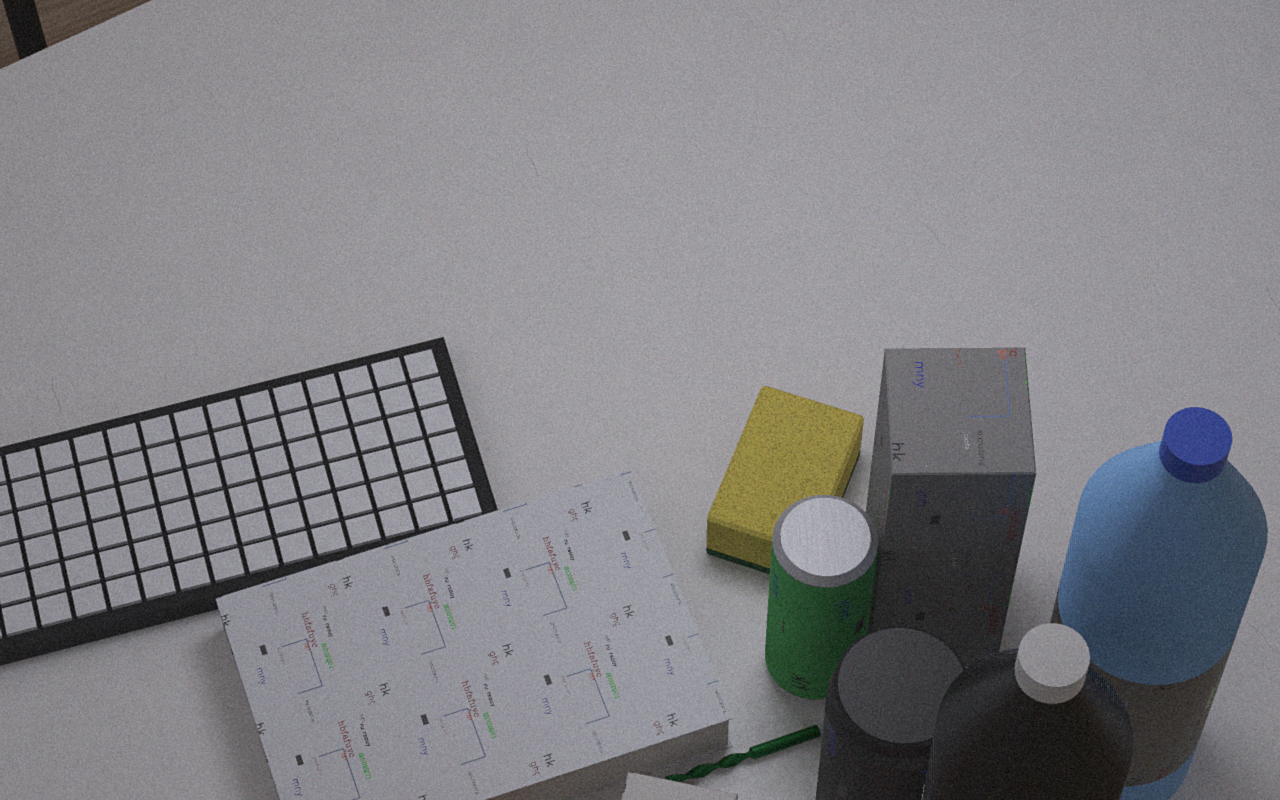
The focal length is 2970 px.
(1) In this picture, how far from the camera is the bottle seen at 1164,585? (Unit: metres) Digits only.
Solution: 1.35
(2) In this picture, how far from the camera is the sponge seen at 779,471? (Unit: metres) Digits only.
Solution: 1.62
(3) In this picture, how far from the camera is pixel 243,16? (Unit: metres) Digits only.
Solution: 1.84
